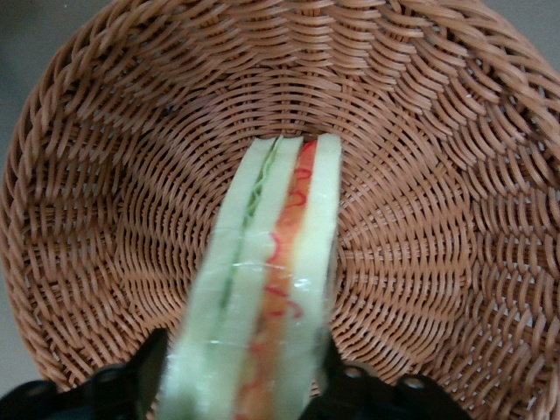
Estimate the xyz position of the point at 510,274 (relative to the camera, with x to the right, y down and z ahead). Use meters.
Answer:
(0.119, 0.031, 0.176)

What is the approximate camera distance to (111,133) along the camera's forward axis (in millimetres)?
187

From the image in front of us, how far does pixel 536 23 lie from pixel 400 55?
0.082m

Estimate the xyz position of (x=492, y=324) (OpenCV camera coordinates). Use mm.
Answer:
(114, 59, 182)

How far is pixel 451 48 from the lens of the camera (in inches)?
5.47

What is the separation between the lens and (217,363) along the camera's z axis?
129 mm

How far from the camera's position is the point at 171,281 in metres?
0.218

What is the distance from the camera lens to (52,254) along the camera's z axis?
190mm

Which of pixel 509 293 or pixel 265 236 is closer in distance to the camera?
pixel 265 236

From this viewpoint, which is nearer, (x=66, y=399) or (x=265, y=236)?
(x=66, y=399)

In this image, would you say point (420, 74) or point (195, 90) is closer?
point (420, 74)

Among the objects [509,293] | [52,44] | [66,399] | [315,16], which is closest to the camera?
[66,399]

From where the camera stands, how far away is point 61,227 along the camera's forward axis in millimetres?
192

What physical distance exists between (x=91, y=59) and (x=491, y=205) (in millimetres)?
207

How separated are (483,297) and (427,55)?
13.3cm

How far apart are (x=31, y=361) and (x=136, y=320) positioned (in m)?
0.087

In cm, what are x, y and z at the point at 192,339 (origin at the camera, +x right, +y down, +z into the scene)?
(-3.5, 4.9, 13.4)

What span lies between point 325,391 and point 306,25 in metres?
0.150

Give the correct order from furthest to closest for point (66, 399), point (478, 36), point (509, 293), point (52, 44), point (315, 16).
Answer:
point (52, 44)
point (509, 293)
point (315, 16)
point (478, 36)
point (66, 399)

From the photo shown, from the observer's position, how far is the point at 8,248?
177mm

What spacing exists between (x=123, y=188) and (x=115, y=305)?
77mm

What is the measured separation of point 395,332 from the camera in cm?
20.6

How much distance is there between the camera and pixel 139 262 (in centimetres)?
21.7
